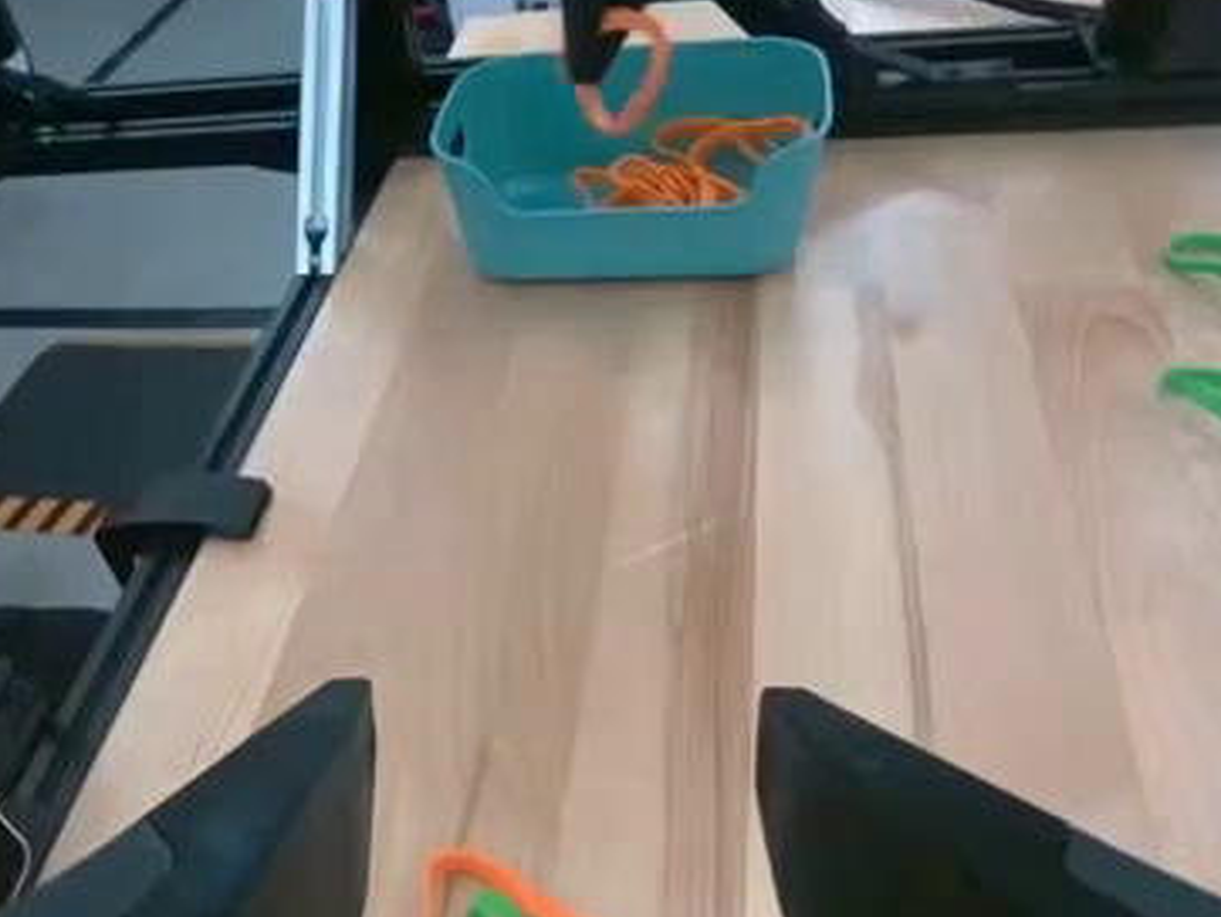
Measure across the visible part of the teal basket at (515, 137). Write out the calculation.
Real size ≈ 14.1 cm
Edge pixels: (447, 179), (821, 151)
Size in the image = sqrt((821 - 447)^2 + (179 - 151)^2) = 375 px
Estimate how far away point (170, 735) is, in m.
0.32
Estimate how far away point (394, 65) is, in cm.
52.6
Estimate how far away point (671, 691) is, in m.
0.31
